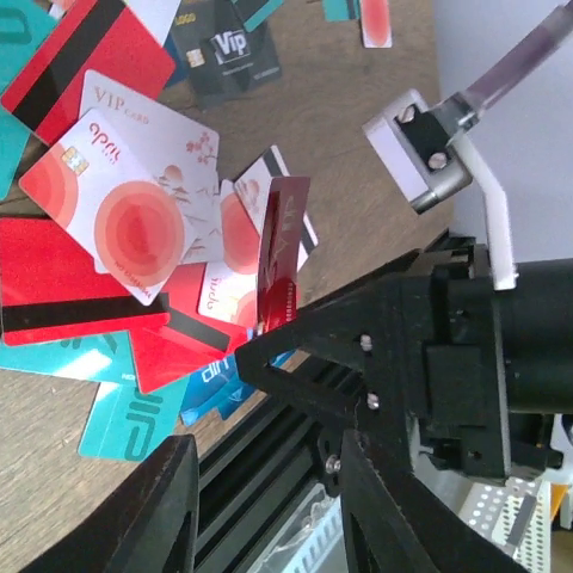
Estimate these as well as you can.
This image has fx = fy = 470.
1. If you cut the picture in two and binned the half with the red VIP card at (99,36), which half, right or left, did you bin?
left
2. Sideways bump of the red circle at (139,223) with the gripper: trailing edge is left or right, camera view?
right
